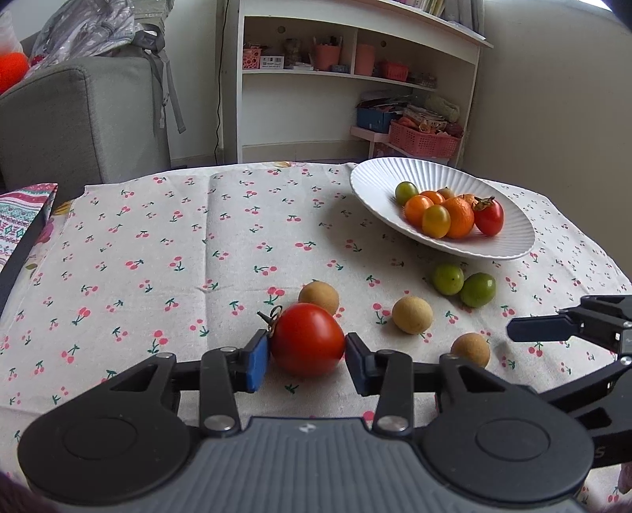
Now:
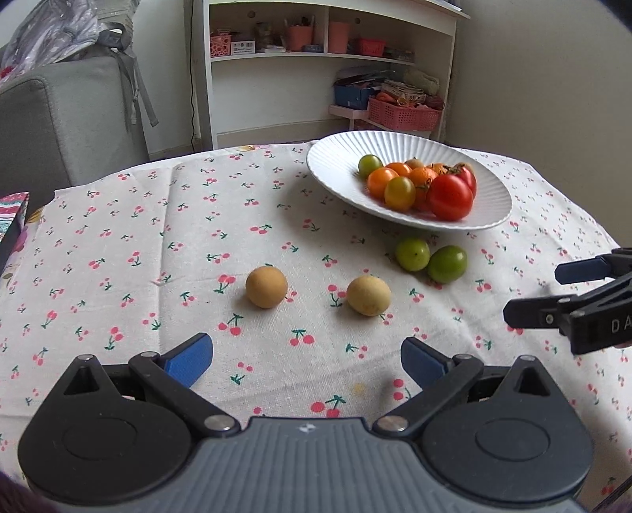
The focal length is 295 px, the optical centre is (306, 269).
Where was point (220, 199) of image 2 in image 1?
[262, 212]
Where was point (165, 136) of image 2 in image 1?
[187, 143]
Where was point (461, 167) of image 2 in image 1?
[491, 199]
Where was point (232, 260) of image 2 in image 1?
[280, 274]
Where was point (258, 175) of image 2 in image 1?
[297, 192]
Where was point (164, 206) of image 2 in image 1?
[204, 213]
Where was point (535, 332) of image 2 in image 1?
[553, 354]
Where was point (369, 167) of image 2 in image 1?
[407, 194]
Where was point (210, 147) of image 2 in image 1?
[234, 159]
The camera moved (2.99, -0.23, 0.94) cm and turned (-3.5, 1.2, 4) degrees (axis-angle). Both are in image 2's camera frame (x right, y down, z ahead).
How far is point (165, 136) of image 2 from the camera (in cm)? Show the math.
Match in image 1: (187, 143)
Lens distortion: too large to triangulate
Depth ≈ 100.6 cm
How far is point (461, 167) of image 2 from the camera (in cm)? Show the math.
Match in image 1: (491, 199)
Lens distortion: too large to triangulate
Depth ≈ 23.7 cm
